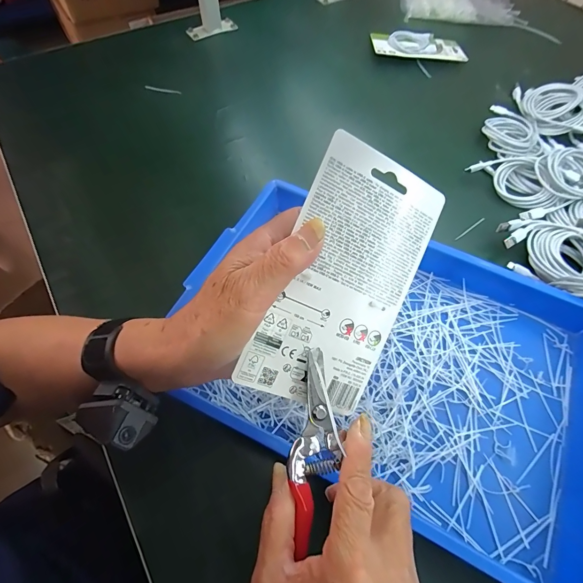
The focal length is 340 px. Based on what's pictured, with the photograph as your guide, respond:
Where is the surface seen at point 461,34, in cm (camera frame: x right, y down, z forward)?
(32.8, -49.6, 65.7)

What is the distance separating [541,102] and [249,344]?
62.4 cm

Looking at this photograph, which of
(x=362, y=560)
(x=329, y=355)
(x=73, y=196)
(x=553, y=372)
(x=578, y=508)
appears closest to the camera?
(x=362, y=560)

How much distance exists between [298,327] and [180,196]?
0.340 meters

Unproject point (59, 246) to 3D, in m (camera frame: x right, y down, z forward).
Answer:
(-0.296, -0.058, 0.435)

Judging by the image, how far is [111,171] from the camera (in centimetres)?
50.3

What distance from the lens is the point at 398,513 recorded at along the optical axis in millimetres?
208

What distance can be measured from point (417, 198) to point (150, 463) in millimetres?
321

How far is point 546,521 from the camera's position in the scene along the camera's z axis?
0.984 feet

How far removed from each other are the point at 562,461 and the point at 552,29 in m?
0.785

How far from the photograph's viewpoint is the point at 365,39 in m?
0.654

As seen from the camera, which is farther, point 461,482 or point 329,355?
point 461,482

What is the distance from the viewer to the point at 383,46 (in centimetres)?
61.9

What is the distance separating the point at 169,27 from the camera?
26.22 inches

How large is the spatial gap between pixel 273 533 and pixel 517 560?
231 millimetres

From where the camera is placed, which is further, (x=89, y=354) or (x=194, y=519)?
(x=194, y=519)

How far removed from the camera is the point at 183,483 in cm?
31.5

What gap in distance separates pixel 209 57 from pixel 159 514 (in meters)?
0.715

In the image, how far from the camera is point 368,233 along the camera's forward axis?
0.772 ft

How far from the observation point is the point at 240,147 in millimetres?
529

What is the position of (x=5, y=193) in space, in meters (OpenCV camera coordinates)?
(-1.279, -0.440, 1.523)

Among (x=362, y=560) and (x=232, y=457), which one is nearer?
(x=362, y=560)

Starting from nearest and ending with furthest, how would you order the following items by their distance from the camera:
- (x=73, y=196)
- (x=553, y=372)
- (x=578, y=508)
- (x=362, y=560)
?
(x=362, y=560)
(x=578, y=508)
(x=553, y=372)
(x=73, y=196)
